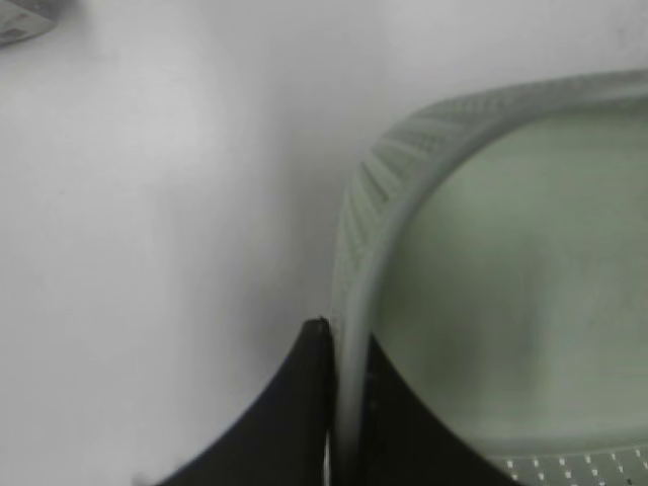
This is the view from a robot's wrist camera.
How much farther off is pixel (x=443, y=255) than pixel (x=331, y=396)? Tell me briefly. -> Around 3.1 inches deeper.
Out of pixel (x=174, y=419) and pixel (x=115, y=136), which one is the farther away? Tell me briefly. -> Farther: pixel (x=174, y=419)
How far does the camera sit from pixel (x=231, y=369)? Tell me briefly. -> Roughly 10.1 inches.
